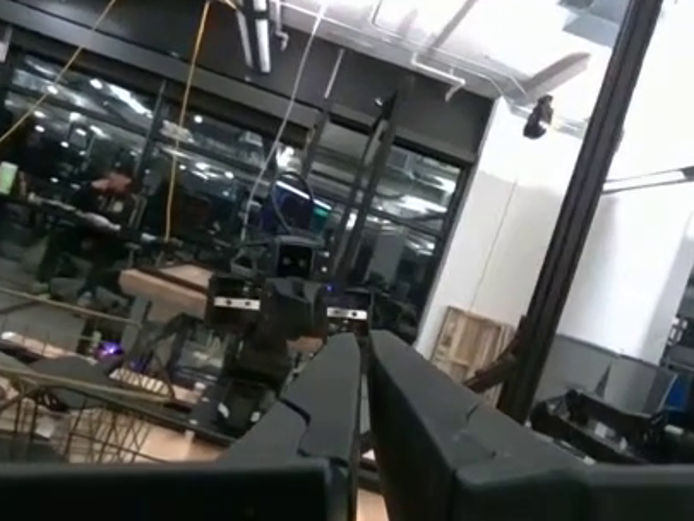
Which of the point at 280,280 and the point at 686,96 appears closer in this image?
the point at 280,280

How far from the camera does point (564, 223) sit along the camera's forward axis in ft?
2.556

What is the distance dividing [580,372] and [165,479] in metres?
3.802

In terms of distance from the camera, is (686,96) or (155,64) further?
(155,64)

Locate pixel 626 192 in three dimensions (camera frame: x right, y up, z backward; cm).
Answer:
(191.6, 46.6, -390.9)

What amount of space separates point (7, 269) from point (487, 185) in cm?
398.1

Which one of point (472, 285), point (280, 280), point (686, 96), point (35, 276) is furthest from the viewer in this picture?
point (472, 285)

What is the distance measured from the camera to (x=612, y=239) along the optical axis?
12.768 feet

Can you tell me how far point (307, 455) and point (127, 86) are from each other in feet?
16.691

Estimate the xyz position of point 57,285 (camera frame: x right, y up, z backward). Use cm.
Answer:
(-227.1, -19.4, -421.0)

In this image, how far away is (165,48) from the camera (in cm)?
461.4

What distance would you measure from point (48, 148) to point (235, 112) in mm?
1565

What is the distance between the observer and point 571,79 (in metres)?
4.218

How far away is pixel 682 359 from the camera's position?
4245 mm

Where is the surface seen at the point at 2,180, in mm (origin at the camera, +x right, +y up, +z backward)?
(-2556, 592, -3956)

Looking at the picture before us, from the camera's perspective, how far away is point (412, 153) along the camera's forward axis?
195.04 inches

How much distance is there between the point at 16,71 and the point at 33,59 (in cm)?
17.3

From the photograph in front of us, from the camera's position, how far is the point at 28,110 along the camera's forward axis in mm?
4448

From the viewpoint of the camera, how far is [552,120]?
15.191ft

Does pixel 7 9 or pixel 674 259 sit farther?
pixel 7 9

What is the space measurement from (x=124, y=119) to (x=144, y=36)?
730mm

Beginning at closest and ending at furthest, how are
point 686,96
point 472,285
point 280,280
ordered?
point 280,280 → point 686,96 → point 472,285

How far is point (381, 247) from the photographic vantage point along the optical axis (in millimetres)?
4917
